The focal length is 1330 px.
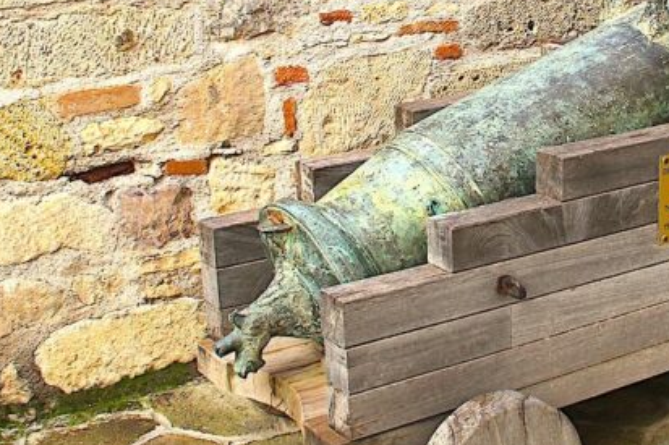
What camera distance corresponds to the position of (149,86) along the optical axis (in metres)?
3.77

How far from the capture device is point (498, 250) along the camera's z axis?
9.01 feet

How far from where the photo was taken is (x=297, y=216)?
2840 mm

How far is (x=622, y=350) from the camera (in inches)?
119

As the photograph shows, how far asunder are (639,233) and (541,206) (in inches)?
11.7

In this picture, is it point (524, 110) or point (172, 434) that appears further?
point (172, 434)

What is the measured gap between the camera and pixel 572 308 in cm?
290

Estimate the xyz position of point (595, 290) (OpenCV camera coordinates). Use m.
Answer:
(0.58, 0.15, 2.92)

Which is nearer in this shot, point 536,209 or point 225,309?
point 536,209

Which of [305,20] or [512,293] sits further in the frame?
[305,20]

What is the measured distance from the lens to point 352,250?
2.82 metres

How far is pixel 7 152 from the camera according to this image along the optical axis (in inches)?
144

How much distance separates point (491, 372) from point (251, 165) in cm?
137

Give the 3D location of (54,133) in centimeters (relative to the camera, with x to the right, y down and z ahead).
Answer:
(-74, -24, 370)

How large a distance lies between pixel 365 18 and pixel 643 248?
1377mm

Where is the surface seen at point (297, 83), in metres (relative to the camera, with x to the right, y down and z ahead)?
(-0.11, -0.41, 3.96)

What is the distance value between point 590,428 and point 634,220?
0.77 m

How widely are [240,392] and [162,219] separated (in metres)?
0.72

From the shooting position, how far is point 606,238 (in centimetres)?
289

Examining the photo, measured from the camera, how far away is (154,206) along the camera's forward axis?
12.7ft

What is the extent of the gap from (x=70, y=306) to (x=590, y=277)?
1.59 metres
